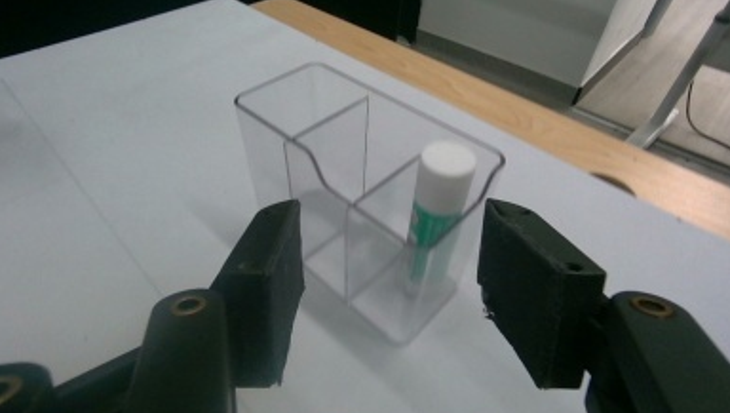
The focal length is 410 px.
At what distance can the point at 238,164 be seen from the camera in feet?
1.091

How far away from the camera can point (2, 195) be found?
0.297 metres

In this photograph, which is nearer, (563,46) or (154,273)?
(154,273)

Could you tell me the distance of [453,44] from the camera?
1822 mm

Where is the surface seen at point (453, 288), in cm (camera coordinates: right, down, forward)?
(5.3, 4.9, 25.1)

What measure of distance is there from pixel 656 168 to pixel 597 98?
1521 mm

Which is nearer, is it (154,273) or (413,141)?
(413,141)

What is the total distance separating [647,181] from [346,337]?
29.9cm

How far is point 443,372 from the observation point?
0.222m

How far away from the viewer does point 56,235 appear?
0.901 feet

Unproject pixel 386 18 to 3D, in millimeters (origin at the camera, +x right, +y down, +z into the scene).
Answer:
(75, -652, 1433)

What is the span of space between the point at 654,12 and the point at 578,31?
0.867m

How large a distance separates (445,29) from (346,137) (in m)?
1.786

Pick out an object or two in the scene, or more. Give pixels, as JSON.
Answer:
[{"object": "green label", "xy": [432, 225]}]

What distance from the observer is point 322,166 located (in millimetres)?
223

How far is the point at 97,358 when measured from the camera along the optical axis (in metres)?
0.219

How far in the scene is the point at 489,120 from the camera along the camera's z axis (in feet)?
1.366

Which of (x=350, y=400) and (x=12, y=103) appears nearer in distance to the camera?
(x=350, y=400)
